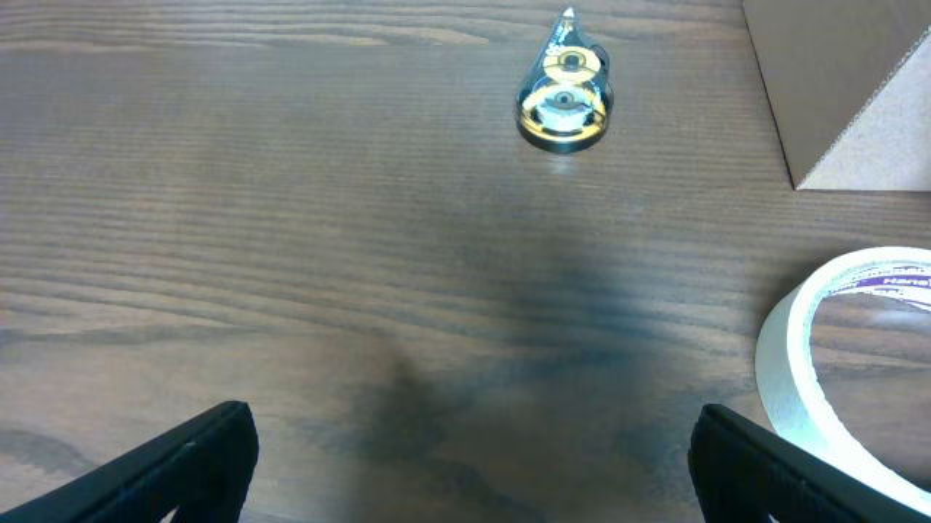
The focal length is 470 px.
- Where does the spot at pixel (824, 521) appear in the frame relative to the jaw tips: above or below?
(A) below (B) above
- A
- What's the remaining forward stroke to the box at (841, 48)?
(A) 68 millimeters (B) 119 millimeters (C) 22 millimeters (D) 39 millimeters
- B
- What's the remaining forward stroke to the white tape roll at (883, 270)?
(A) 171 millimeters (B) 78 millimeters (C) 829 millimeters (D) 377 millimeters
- B
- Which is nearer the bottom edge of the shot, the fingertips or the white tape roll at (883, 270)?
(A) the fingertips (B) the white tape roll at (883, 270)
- A
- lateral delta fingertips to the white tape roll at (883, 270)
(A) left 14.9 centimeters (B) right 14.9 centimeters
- B
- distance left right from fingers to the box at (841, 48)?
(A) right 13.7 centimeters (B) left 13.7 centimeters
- A
